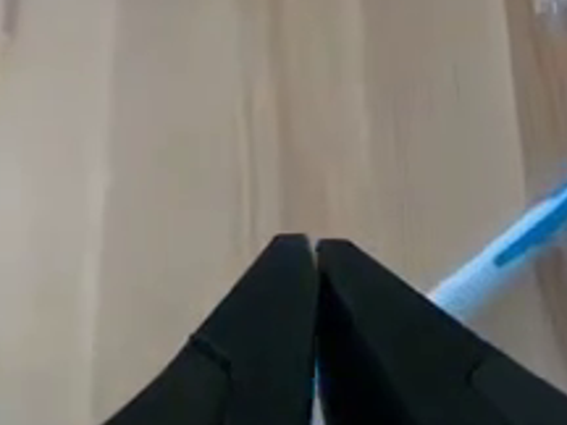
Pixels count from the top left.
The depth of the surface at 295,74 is 27 cm.
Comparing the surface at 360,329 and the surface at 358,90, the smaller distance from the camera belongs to the surface at 360,329.
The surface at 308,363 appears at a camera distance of 7 cm.
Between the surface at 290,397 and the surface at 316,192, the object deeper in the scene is the surface at 316,192.
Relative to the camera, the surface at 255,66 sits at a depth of 28 cm.
